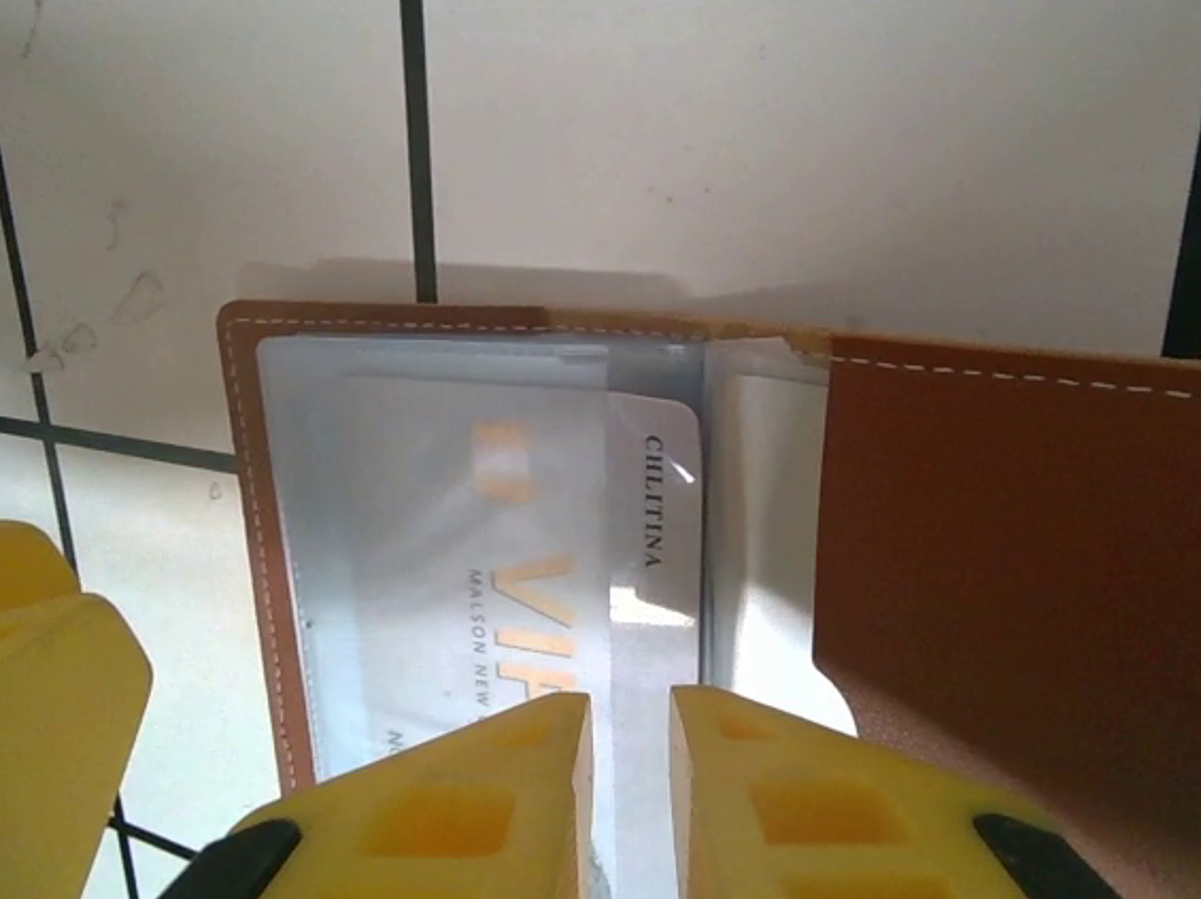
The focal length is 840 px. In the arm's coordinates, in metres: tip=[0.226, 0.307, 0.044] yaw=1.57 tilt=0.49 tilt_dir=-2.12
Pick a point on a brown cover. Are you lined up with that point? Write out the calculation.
Brown cover: pixel (1053, 566)
Going straight down, the gripper lands at: (702, 642)
Offset right in the image ≈ 0.041 m
Offset up in the image ≈ 0.018 m
Image right, in the arm's axes = (cos(yaw), sin(yaw)) = (cos(1.57), sin(1.57)) = (0.001, 1.000)
Image up, in the arm's axes = (-sin(yaw), cos(yaw)) = (-1.000, 0.001)
Move = offset right * image right + offset up * image up = 0.041 * (0.001, 1.000) + 0.018 * (-1.000, 0.001) = (-0.018, 0.041) m
Goal = tip + move = (0.226, 0.307) + (-0.018, 0.041) = (0.208, 0.348) m
Length of the move = sqrt((-0.018)^2 + 0.041^2) = 0.045 m
Lined up (within 0.02 m)? 0.045 >= 0.02, so no
